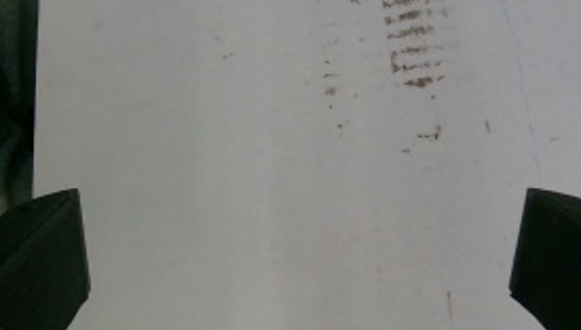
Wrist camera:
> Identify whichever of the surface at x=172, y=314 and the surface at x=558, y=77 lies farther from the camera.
the surface at x=558, y=77
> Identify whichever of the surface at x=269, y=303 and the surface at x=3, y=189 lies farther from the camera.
the surface at x=3, y=189
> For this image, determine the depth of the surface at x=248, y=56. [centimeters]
28.9 cm
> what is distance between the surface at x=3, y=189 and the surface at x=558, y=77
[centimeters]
44.5 cm
